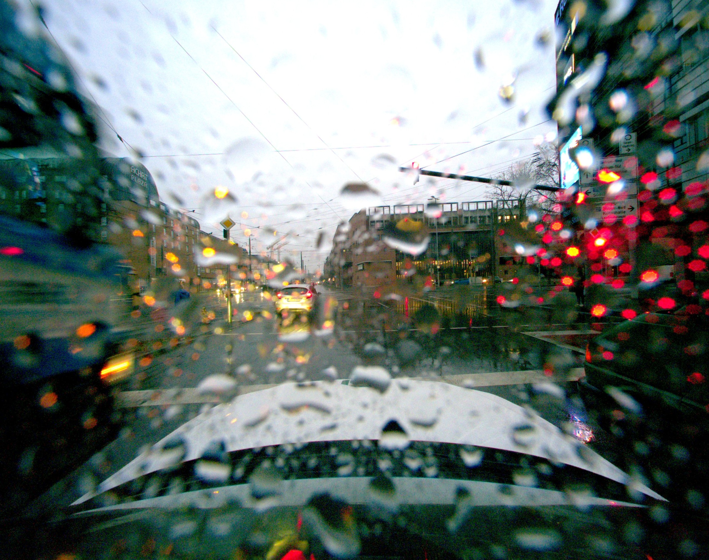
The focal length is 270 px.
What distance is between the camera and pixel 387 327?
331 inches

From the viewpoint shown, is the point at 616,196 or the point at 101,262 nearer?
the point at 101,262

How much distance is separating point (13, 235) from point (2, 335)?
50cm

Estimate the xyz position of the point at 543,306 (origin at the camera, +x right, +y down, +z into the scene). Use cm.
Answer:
(984, 148, 1416)

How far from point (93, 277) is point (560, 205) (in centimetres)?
1624

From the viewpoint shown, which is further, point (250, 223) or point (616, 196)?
point (616, 196)

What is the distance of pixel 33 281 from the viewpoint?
1.46 metres

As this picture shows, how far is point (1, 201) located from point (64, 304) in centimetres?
60

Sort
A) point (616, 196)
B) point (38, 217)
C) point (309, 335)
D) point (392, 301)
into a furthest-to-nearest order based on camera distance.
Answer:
1. point (392, 301)
2. point (616, 196)
3. point (309, 335)
4. point (38, 217)

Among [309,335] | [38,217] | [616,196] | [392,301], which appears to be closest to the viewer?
[38,217]

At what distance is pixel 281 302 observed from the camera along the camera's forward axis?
35.4 feet

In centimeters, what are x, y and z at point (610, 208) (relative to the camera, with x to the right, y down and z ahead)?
(1121, -307, 1186)

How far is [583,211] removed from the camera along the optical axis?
12102 mm

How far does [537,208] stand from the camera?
1325cm

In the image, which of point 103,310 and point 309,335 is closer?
point 103,310

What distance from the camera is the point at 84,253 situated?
1.67 meters

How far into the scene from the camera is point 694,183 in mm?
10201

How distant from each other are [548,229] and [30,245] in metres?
16.3

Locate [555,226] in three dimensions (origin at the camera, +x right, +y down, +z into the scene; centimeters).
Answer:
(963, -252, 1302)

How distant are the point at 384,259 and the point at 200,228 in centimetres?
5784

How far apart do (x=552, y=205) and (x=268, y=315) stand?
1456 cm

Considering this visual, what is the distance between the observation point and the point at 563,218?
41.8 feet

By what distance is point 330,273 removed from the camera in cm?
7926
